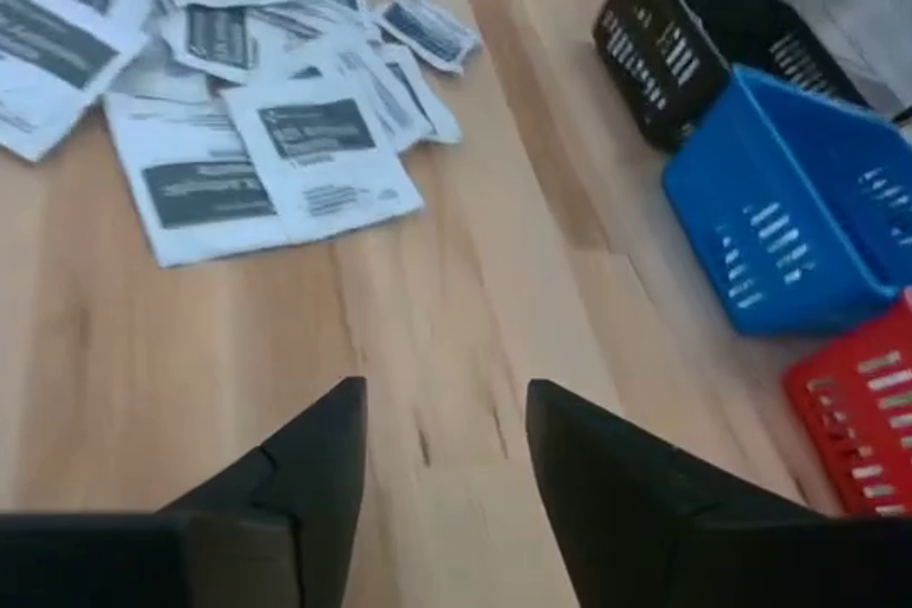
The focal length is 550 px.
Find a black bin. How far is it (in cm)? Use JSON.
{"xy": [671, 43], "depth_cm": 26.9}
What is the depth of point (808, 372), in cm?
22.6
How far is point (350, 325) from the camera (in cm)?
15.9
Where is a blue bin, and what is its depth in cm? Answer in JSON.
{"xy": [798, 183], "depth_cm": 20.9}
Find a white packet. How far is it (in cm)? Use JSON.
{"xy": [44, 51], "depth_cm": 15.3}
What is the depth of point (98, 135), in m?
0.152
